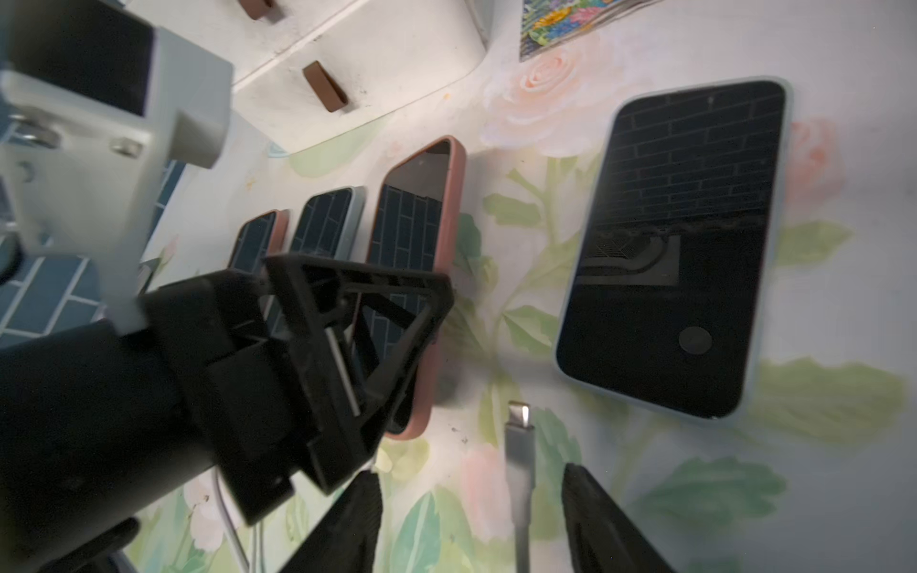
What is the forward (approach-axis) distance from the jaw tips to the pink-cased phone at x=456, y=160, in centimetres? around 12.9 centimetres
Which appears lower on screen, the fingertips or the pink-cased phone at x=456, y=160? the fingertips
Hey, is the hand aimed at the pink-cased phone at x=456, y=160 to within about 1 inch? no
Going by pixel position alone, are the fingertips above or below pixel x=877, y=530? above
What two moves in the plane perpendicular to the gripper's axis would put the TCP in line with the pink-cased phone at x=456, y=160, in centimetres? 0.5 centimetres left, then 7.2 centimetres up
